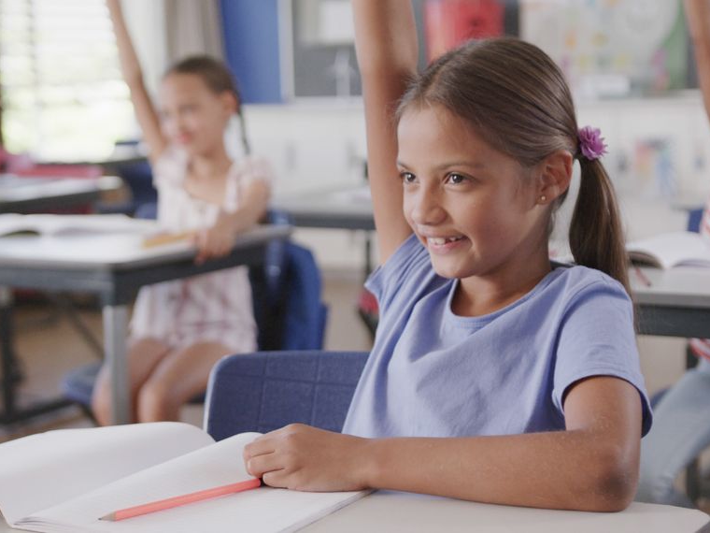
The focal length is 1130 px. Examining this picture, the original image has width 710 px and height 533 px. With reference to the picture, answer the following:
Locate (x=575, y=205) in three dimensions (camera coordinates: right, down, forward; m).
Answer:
(0.24, -0.07, 1.24)

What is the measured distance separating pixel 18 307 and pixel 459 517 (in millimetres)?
5384

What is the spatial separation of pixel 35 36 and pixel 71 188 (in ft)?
8.04

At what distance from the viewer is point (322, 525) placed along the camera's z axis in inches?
35.4

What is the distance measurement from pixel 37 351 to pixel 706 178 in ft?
10.8

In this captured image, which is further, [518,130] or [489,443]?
[518,130]

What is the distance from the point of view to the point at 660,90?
5.61m

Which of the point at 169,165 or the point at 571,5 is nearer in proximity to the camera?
the point at 169,165

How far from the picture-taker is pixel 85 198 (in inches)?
157

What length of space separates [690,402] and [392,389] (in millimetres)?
1046

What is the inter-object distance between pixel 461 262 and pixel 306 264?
159 centimetres

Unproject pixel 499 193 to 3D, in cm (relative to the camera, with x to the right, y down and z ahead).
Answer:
(15, -7, 114)

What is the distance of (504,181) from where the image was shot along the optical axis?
3.75ft

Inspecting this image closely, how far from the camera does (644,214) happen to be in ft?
19.0

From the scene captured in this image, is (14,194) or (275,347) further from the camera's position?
(14,194)

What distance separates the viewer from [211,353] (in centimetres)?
267

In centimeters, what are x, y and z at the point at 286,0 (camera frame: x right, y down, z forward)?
(-40, -155, 656)

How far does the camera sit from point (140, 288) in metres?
2.51

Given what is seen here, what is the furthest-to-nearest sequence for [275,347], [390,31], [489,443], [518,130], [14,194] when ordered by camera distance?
[14,194], [275,347], [390,31], [518,130], [489,443]

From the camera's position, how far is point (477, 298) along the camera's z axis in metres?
1.24

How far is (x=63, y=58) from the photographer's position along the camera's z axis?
20.6ft

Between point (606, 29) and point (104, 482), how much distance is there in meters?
5.13

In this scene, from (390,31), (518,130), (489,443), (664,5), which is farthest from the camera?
(664,5)
